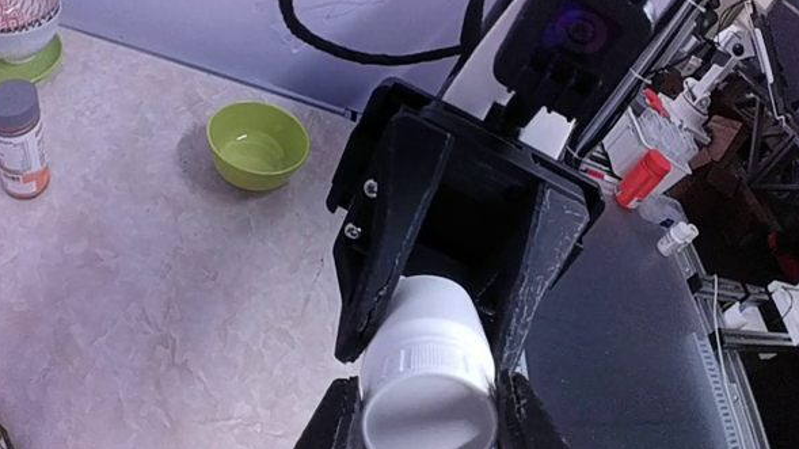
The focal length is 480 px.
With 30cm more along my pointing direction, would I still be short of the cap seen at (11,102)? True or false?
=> False
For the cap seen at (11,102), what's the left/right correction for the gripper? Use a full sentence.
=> Compared with the fingertips, the cap seen at (11,102) sits off to the side by 13.5in to the left.
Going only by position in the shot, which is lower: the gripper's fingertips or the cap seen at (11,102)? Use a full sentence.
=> The gripper's fingertips are lower in the shot.
